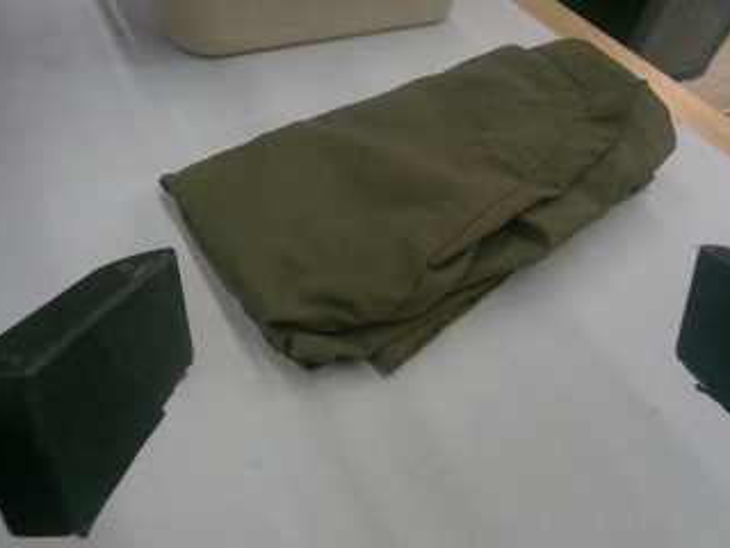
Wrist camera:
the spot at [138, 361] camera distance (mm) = 75
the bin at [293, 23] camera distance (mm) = 376
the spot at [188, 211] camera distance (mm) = 254
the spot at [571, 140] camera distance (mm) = 272
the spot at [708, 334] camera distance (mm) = 77
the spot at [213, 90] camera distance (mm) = 349
